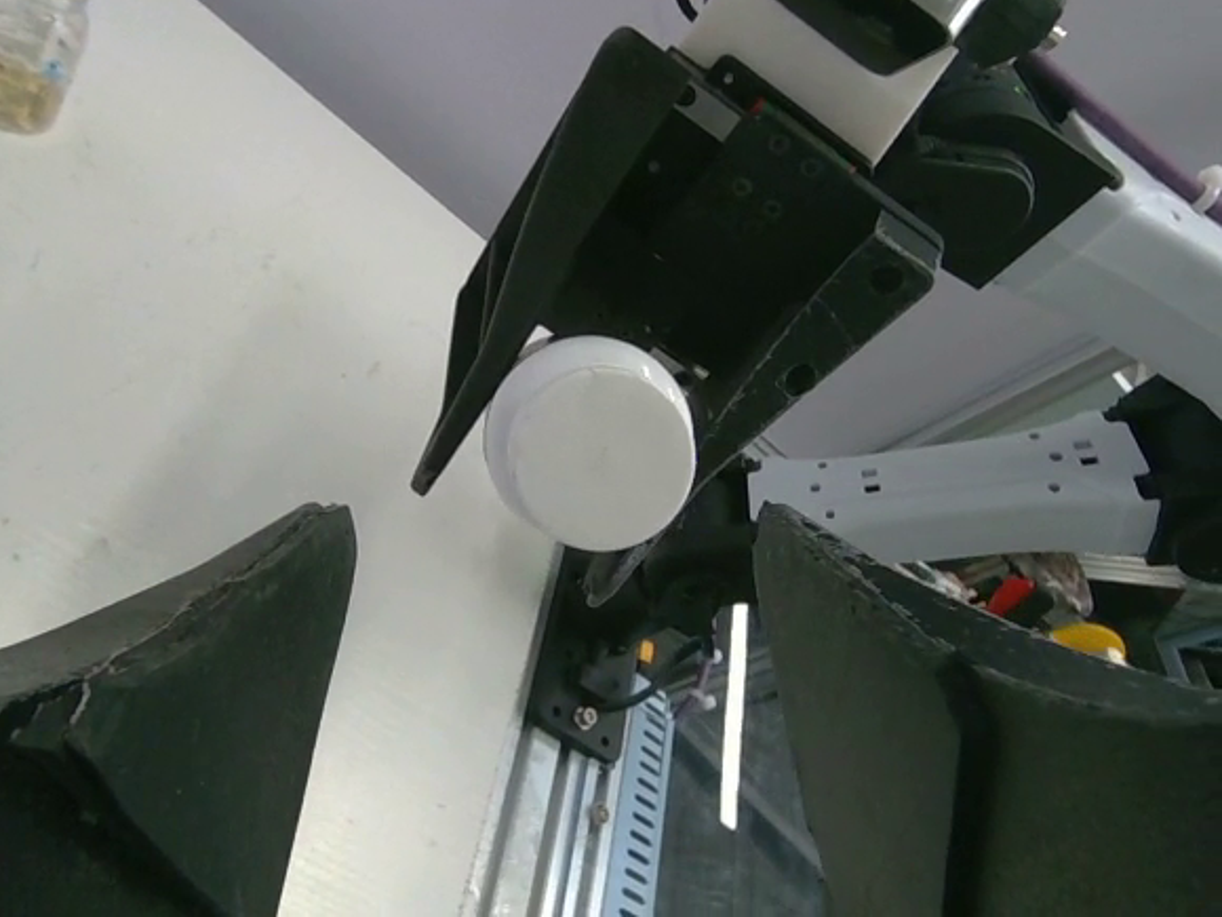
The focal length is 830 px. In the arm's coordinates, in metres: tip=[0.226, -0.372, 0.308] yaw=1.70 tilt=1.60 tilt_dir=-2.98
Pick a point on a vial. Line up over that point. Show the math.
Vial: pixel (26, 32)
Spot straight below the gripper: (96, 850)
Gap right in the image ≈ -0.179 m
Gap up in the image ≈ 0.327 m
Image right, in the arm's axes = (cos(yaw), sin(yaw)) = (cos(1.70), sin(1.70)) = (-0.129, 0.992)
Image up, in the arm's axes = (-sin(yaw), cos(yaw)) = (-0.992, -0.129)
Move = gap right × image right + gap up × image up = -0.179 × (-0.129, 0.992) + 0.327 × (-0.992, -0.129) = (-0.301, -0.220) m
Target = tip + move = (0.226, -0.372) + (-0.301, -0.220) = (-0.075, -0.592) m
Length of the move = √((-0.301)² + (-0.220)²) = 0.373 m
Lined up to begin with (within 0.02 m)? 0.373 ≥ 0.02, so no
